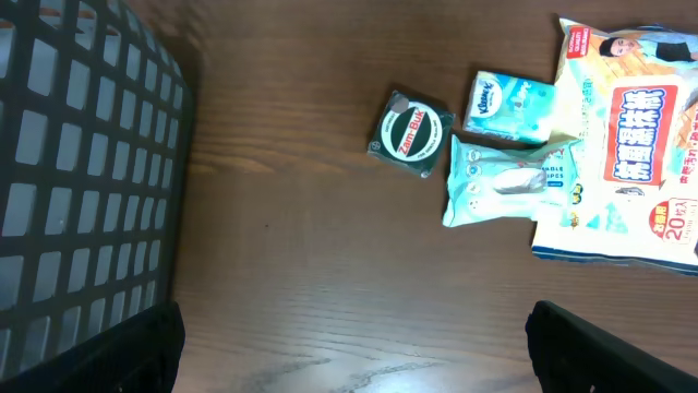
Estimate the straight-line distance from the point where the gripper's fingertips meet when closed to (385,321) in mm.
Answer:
259

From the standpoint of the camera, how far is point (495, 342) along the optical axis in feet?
1.077

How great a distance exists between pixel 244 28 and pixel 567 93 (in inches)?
12.79

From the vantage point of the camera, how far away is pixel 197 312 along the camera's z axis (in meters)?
0.351

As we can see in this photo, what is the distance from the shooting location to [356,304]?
34.1 cm

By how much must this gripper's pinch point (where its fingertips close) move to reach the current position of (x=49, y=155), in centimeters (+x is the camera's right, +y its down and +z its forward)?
(-15.8, -5.5, 8.9)

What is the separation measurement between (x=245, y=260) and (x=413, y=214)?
0.563ft

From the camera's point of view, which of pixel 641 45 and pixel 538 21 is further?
pixel 538 21

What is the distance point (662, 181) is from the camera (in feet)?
0.962

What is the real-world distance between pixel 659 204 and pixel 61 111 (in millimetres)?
429

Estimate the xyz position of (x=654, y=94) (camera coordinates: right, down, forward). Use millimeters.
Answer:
(249, -84, 288)

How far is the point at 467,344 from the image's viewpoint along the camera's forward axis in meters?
0.330

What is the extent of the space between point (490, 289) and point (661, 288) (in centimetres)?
15.4

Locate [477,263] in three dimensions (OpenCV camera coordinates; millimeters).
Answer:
(119, 63, 335)

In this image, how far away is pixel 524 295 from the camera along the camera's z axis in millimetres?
330

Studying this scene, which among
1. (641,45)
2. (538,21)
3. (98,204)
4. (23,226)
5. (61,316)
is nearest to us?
(23,226)

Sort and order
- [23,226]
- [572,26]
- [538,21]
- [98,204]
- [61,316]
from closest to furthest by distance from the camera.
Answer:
1. [23,226]
2. [61,316]
3. [98,204]
4. [572,26]
5. [538,21]

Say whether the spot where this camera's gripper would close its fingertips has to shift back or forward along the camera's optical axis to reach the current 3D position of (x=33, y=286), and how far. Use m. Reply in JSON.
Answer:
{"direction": "forward", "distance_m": 0.088}

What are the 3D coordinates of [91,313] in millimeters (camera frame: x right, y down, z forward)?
(-171, 76, 229)

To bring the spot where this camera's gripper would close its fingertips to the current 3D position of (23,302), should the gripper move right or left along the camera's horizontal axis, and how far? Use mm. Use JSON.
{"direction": "left", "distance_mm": 166}

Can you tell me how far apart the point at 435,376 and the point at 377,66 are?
305 mm

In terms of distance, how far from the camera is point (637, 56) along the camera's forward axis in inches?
11.32

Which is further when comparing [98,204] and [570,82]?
[570,82]

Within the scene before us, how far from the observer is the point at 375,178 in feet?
1.144

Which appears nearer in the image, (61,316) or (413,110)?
(61,316)

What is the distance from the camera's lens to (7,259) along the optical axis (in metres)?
0.167

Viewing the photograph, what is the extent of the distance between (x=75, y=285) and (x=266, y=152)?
19.4 centimetres
